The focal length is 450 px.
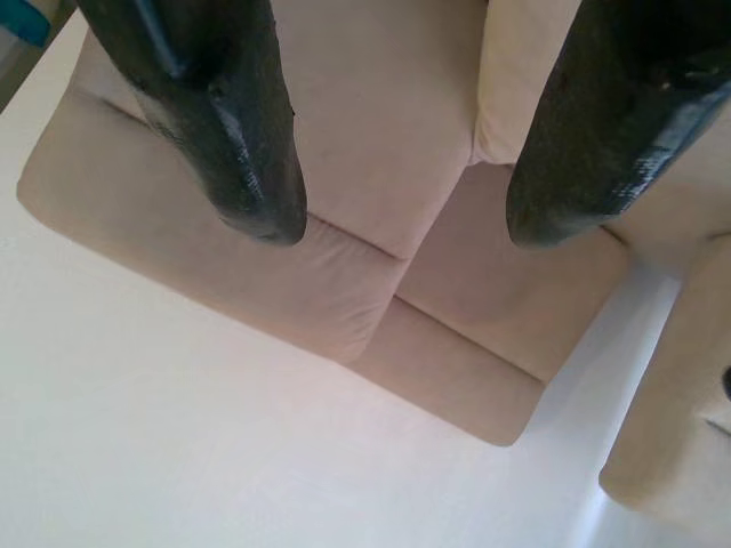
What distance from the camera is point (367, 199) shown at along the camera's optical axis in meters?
0.682

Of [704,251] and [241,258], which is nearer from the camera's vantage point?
[241,258]

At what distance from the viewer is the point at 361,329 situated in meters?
0.720

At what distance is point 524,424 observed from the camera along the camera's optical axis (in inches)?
39.99

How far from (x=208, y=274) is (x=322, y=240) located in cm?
17.7

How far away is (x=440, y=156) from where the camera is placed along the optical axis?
26.28 inches

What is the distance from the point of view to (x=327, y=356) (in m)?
0.746

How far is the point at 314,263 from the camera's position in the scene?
69.2 centimetres

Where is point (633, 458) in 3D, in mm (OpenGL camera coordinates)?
(523, -353, -890)

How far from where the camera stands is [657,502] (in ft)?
2.866

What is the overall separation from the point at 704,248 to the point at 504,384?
18.83 inches

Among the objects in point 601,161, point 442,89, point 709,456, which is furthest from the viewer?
point 709,456

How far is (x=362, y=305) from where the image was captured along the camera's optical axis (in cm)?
71.0

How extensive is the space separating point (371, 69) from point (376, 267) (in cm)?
28.2

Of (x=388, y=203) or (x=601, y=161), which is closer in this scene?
(x=601, y=161)

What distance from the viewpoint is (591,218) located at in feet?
0.260

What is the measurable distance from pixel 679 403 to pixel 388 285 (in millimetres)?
623

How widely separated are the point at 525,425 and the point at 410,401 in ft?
0.865

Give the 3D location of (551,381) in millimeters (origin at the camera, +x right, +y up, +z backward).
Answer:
(454, -254, -1121)

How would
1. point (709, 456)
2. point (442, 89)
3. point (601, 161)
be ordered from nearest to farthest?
point (601, 161)
point (442, 89)
point (709, 456)

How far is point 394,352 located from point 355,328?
0.285 metres

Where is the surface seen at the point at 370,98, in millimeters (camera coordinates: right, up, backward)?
(6, 251, -639)

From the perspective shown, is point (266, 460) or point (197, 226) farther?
point (266, 460)
